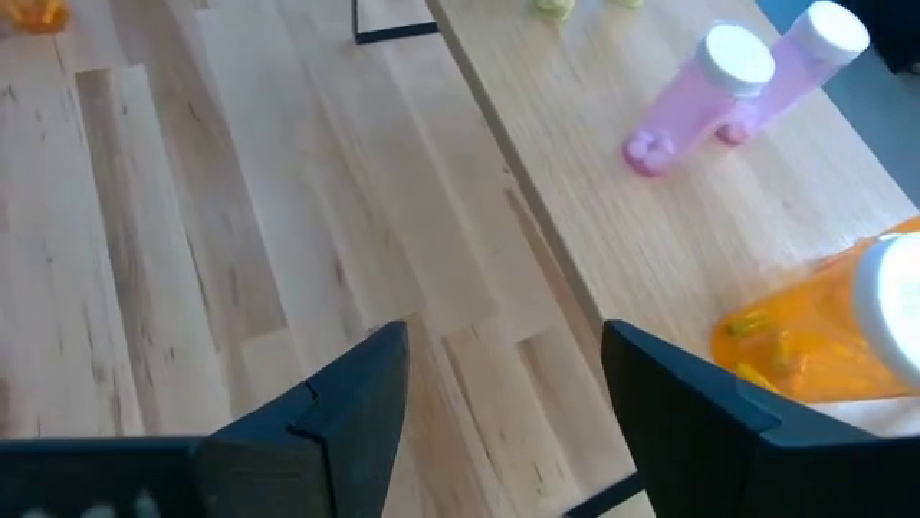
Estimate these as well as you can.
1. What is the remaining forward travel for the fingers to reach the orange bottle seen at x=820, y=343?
I'd say 3.8 centimeters.
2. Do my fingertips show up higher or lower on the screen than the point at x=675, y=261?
In the photo, the fingertips appear lower than the point at x=675, y=261.
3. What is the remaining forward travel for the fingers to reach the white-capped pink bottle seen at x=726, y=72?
I'd say 7.1 centimeters.
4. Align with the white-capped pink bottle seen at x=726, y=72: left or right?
Right, no doubt.
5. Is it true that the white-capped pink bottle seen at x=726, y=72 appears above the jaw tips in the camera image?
Yes.
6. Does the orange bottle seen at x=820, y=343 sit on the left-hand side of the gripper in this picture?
No.
